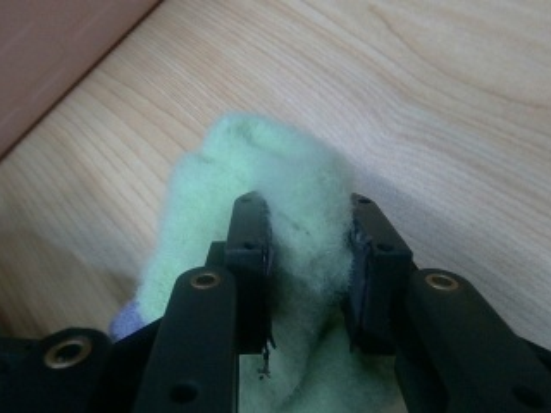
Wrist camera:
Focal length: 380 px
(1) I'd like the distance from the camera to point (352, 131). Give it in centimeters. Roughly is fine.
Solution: Approx. 15cm
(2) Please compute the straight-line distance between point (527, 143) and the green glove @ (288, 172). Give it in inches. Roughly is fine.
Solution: Approx. 4in
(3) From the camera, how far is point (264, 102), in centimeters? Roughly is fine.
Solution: Approx. 17cm
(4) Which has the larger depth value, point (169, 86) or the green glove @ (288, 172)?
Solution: Point (169, 86)
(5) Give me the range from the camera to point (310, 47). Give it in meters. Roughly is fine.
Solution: Approx. 0.17m
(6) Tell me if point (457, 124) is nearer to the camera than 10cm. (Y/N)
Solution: N
